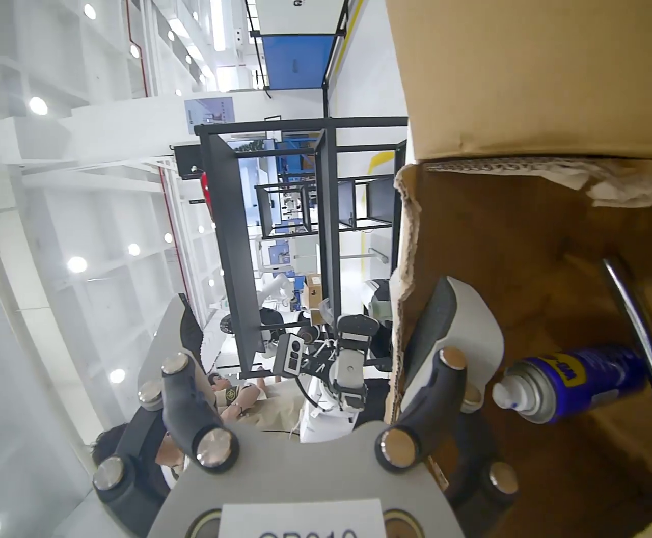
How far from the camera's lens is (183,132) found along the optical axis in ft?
11.39

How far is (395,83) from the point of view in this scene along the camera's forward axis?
1761 millimetres

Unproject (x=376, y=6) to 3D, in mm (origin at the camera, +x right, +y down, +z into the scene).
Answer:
(504, -2199, 1855)

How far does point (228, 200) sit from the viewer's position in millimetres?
792

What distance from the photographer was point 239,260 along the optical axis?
0.84 metres

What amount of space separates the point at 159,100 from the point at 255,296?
3.86 m

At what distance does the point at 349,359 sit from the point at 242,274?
577 mm

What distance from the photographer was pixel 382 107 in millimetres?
2007

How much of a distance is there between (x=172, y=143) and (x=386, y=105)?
123.74 inches

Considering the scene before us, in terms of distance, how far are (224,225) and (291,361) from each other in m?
0.48

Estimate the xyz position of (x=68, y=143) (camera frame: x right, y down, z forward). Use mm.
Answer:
(-3571, -1853, 3307)

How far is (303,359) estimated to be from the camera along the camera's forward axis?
0.41 m

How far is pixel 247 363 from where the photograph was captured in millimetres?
837

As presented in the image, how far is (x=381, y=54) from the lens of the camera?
1.90 meters

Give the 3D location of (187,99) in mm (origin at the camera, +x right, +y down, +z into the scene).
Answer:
(-1796, -2400, 3312)

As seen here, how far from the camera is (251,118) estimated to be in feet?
11.80
